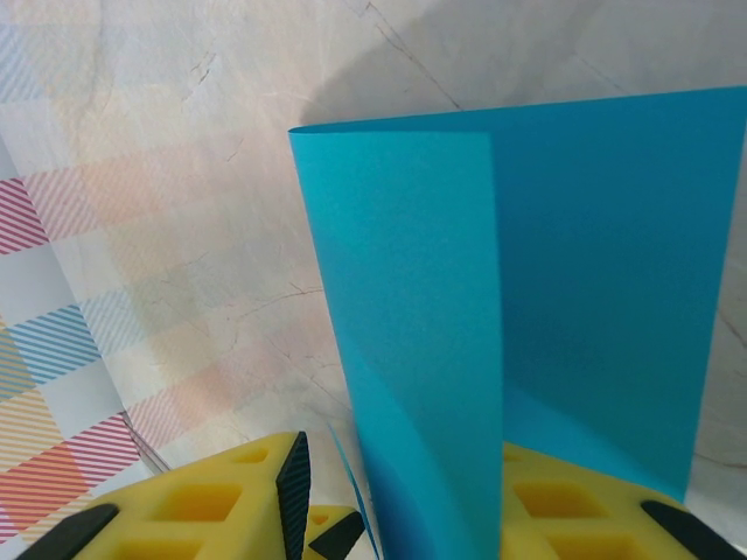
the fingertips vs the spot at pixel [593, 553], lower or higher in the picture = higher
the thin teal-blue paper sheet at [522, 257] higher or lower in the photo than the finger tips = higher
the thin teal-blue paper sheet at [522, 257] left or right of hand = right
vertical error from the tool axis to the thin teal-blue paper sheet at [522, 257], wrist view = up by 4 cm
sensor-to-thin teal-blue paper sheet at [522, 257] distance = 9 cm
